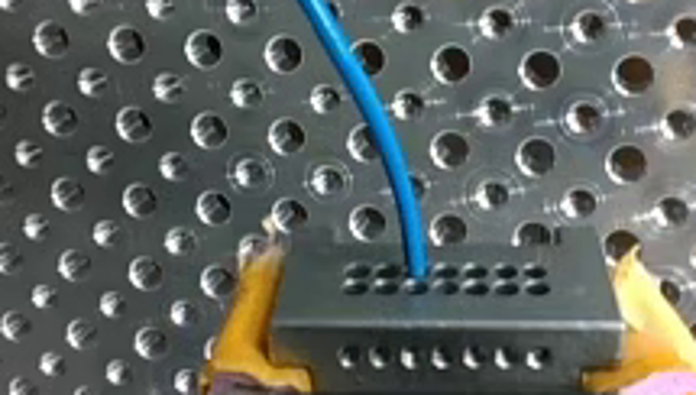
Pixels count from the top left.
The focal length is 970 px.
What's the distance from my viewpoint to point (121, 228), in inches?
10.1 in.
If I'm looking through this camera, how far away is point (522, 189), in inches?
8.7 in.
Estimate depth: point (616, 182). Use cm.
21.3 cm.
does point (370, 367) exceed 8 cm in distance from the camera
Yes.
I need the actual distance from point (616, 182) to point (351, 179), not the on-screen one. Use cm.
6.2 cm.
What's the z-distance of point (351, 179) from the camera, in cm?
23.3 cm.
